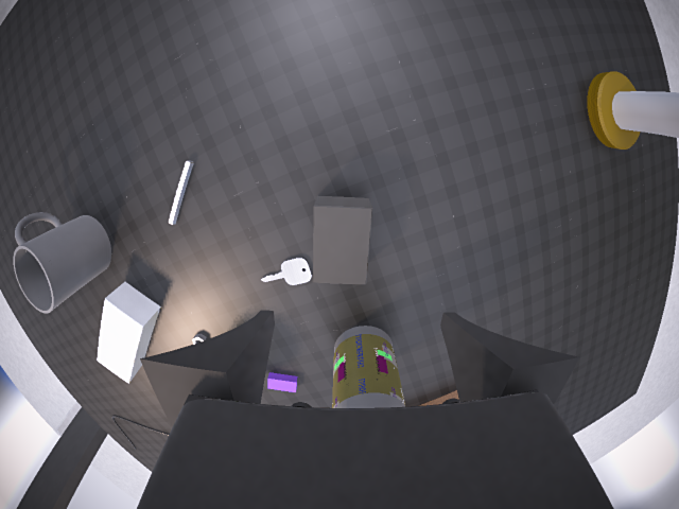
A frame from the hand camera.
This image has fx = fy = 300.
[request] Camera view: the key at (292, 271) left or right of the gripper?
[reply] left
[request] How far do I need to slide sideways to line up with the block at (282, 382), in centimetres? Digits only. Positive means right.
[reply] -7.7
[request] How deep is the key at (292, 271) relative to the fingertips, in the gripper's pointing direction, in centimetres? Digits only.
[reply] 16.3
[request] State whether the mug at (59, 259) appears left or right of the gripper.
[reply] left
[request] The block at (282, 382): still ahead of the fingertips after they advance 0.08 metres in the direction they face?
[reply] yep
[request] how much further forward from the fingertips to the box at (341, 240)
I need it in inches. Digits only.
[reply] 5.0
